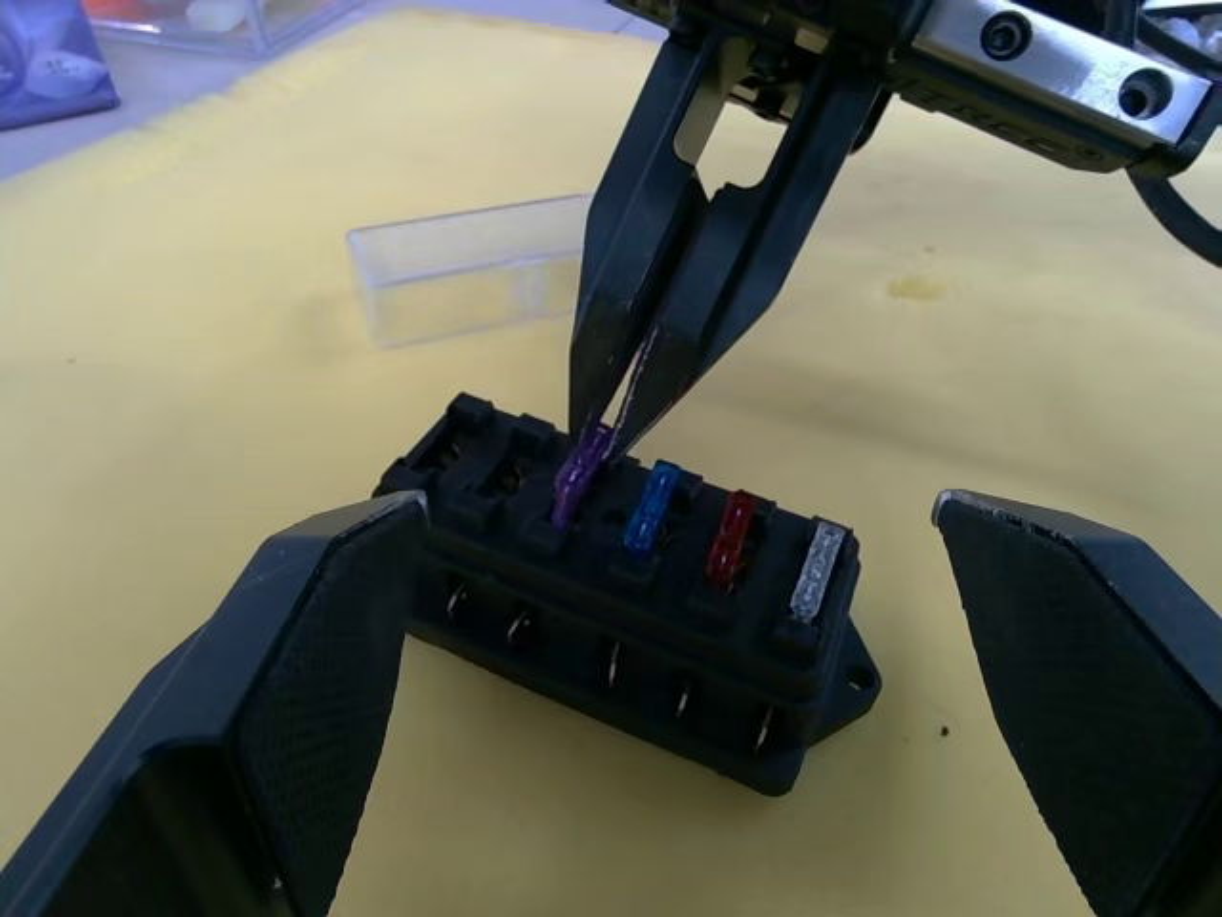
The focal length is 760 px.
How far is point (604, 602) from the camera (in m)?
0.12
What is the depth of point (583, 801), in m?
0.13
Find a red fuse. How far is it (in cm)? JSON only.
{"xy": [722, 564], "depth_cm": 12.2}
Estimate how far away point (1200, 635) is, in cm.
6.3
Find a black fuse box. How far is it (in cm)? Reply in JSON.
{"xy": [711, 673], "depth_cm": 11.9}
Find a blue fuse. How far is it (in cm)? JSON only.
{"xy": [642, 530], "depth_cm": 12.4}
